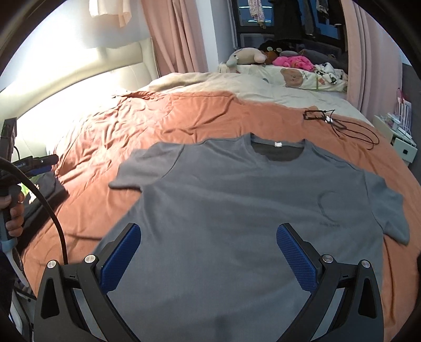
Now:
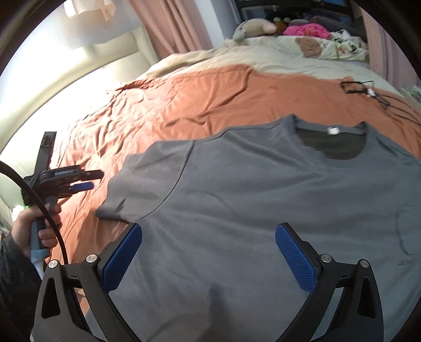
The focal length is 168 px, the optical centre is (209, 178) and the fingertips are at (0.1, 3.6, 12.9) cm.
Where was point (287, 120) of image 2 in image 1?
[247, 136]
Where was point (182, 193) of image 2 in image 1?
[175, 173]
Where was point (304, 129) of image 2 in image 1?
[257, 142]
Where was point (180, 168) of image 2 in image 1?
[173, 160]
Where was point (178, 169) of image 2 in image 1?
[172, 160]
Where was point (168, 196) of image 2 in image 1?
[165, 174]
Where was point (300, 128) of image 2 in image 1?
[254, 142]
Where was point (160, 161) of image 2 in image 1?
[160, 155]
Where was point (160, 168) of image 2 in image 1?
[160, 159]
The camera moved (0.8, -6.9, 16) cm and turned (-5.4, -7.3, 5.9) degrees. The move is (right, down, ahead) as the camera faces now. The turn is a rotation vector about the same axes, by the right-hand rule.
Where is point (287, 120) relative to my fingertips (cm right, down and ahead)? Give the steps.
Match in image 1: (247, 136)
Lens distortion: too large to triangulate
Depth ≈ 28.5 cm
Right of the camera ≈ 15.2 cm
Down from the camera ≈ -11.3 cm
From the fingertips = (right, down, depth) − fingertips = (15.2, -11.3, 28.5) − (0.1, 3.6, 12.9) = (15.1, -14.9, 15.6) cm
Between the fingers? no
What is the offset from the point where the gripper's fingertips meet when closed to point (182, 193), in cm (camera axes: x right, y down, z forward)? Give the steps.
Match in image 1: (175, 173)
Lens distortion: small
Without the rotation = (175, 173) rotated by (5.4, 7.3, -5.9) degrees = (196, 160)
Parallax in y = 160 − 193 = -33 px
Pixels from centre = 160 − 178 = -18 px
Depth = (focal length × move down − pixels from centre × move ahead) ÷ parallax = (168 × (-6.9) − (-18) × 16) ÷ (-33) = (-1159.2 − (-288)) ÷ (-33) = -871.2 ÷ (-33) = 26.4 cm
Right of the camera = (x − centre x) × depth ÷ focal length = (182 − 209) × 26.4 ÷ 168 = -4.2 cm
Down from the camera = (y − centre y) × depth ÷ focal length = (193 − 178) × 26.4 ÷ 168 = 2.4 cm
From the fingertips = (right, down, depth) − fingertips = (-4.2, 2.4, 26.4) − (0.1, 3.6, 12.9) = (-4.3, -1.2, 13.5) cm
Between the fingers? no
